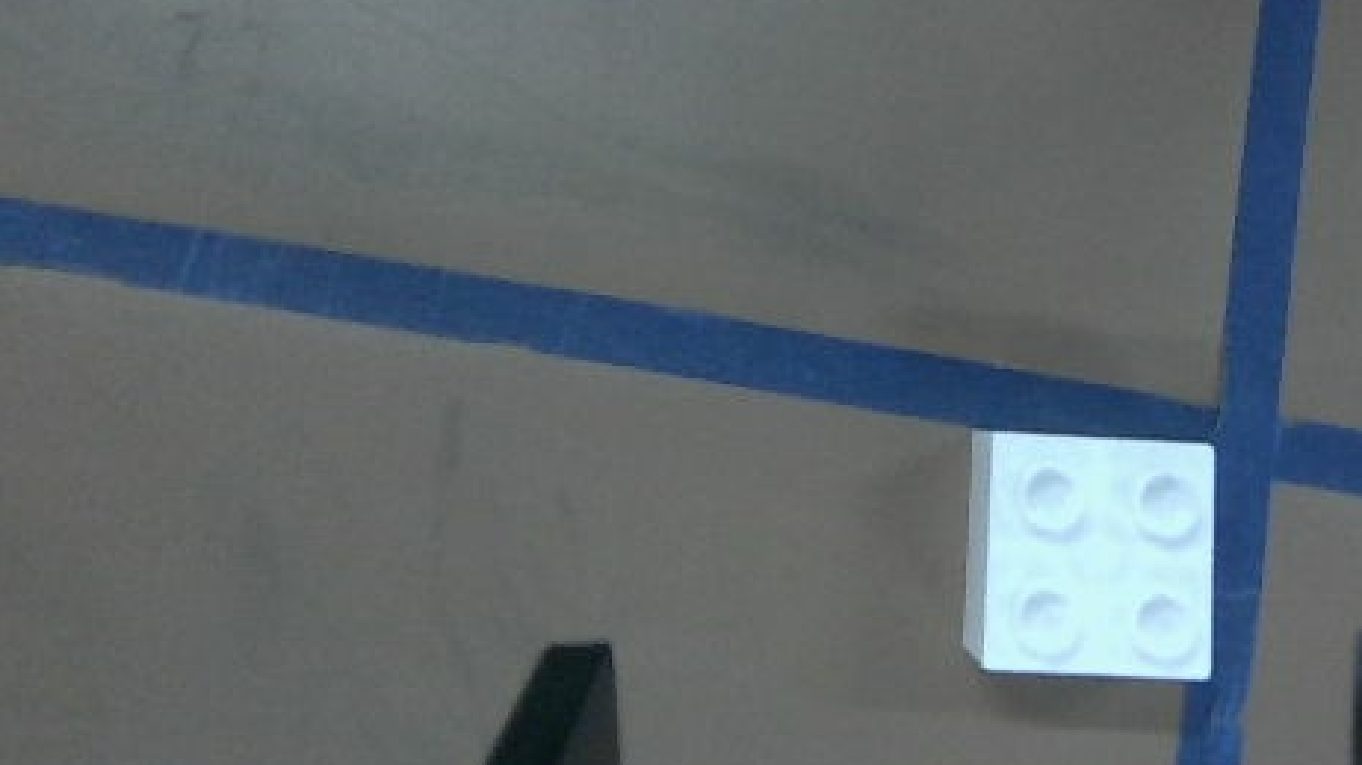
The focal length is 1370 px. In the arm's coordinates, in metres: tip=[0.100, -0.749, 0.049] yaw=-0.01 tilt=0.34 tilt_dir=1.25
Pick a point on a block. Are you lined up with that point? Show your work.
Block: pixel (1091, 530)
Going straight down, the gripper lands at: (927, 643)
Error right in the image ≈ 0.021 m
Error up in the image ≈ 0.016 m
Image right, in the arm's axes = (cos(yaw), sin(yaw)) = (cos(-0.01), sin(-0.01)) = (1.000, -0.010)
Image up, in the arm's axes = (-sin(yaw), cos(yaw)) = (0.010, 1.000)
Move = error right × image right + error up × image up = 0.021 × (1.000, -0.010) + 0.016 × (0.010, 1.000) = (0.021, 0.016) m
Target = tip + move = (0.100, -0.749) + (0.021, 0.016) = (0.121, -0.733) m
Distance to move = √(0.021² + 0.016²) = 0.026 m
Lined up (within 0.02 m)? 0.026 ≥ 0.02, so no
